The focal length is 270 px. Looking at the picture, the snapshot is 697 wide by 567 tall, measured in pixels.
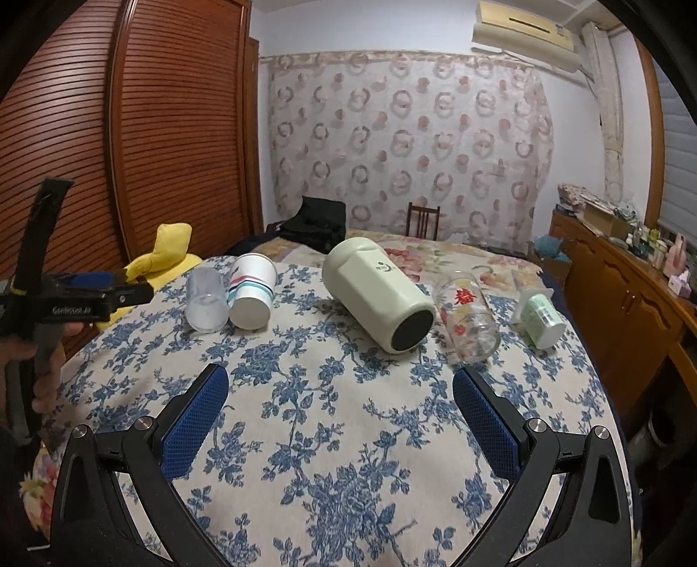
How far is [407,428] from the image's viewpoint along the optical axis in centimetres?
19.9

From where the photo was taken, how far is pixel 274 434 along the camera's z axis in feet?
0.645

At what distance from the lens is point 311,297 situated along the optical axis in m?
0.376

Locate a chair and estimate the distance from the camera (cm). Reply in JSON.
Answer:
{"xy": [423, 220], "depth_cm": 199.3}

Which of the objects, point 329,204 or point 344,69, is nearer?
point 329,204

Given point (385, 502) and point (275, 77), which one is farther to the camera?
point (275, 77)

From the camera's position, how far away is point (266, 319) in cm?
31.3

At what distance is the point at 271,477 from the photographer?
16.1cm

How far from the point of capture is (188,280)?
12.63 inches

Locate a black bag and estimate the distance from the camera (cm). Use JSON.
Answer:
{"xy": [318, 223], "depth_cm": 127.7}

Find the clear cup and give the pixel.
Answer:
(205, 300)

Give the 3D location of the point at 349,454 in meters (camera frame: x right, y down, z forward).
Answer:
(0.006, 0.129, 0.182)

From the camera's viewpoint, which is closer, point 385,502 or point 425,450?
point 385,502

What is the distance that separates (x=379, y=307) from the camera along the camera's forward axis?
26.2cm

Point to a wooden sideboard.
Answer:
[623, 288]

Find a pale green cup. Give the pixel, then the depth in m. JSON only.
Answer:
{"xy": [539, 317], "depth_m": 0.265}

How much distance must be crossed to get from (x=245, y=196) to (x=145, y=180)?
63.1 centimetres

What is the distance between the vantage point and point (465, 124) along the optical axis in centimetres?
154.3

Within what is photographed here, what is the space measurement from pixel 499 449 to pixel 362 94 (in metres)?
2.212

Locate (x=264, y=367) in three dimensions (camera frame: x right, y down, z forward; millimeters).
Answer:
(-80, 81, 262)

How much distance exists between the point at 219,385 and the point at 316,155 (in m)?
2.198

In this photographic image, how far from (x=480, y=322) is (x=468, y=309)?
2.0 cm

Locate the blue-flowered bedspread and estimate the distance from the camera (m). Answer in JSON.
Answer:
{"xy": [349, 415], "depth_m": 0.216}
